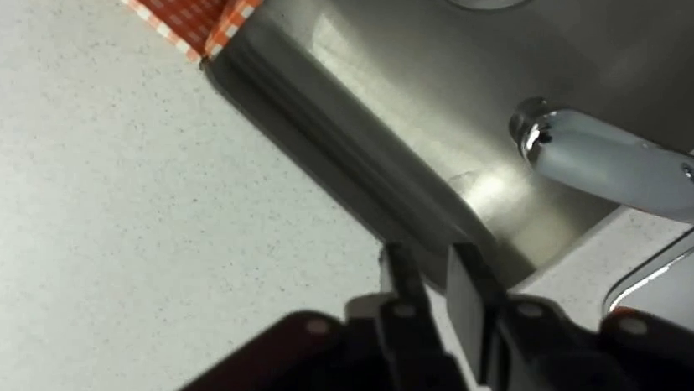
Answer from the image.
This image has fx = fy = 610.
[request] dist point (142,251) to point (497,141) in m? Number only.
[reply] 0.298
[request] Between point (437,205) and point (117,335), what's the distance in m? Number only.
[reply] 0.272
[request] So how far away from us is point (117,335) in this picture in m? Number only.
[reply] 0.444
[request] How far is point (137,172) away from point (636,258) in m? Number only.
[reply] 0.320
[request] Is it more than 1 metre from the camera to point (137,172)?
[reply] No
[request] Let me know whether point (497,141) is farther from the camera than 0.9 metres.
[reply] No
